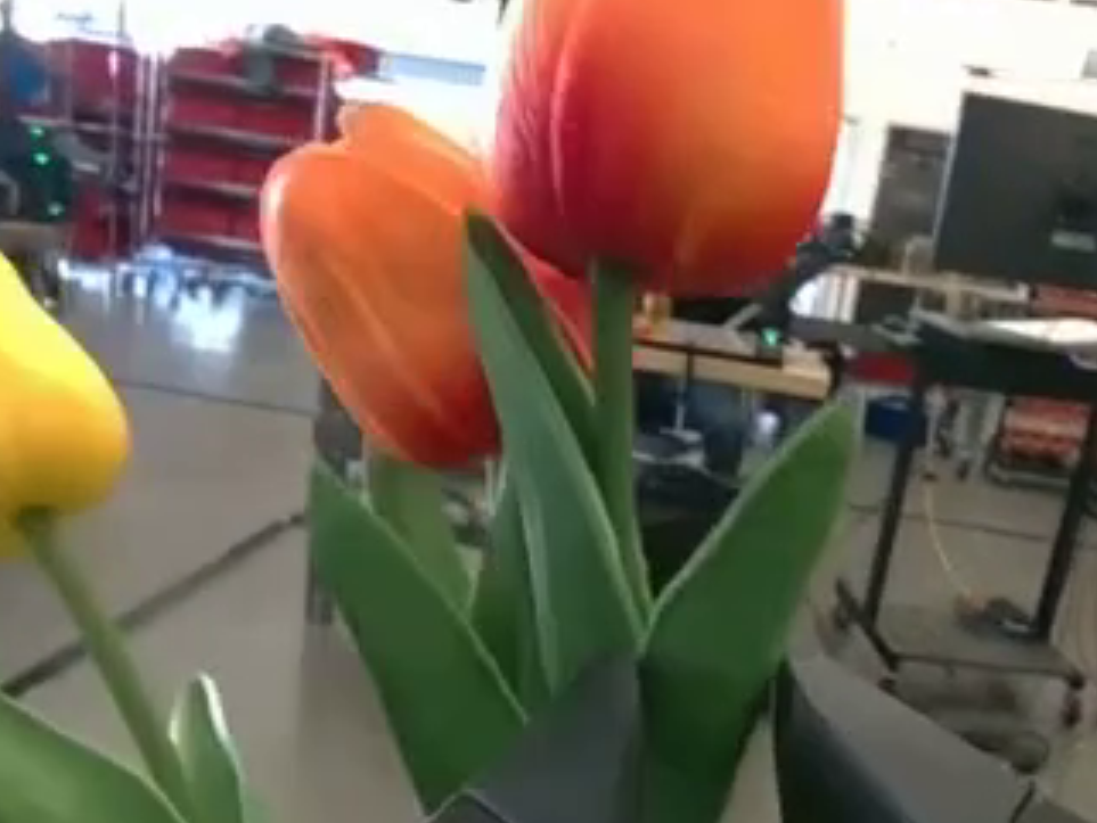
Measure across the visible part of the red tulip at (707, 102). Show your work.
Physical span ≈ 3.3 cm
Edge pixels: (505, 98), (840, 105)
Span in pixels = √((840 − 505)² + (105 − 98)²) = 335 px
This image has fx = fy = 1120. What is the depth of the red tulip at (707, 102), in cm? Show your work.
Depth = focal length × physical span / span in pixels = 1120 × 3.3 / 335 = 11.0 cm
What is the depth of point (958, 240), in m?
2.662
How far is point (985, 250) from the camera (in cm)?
268.1
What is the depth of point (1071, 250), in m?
2.722
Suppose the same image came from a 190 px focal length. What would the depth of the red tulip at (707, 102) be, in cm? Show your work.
Depth = focal length × physical span / span in pixels = 190 × 3.3 / 335 = 1.9 cm
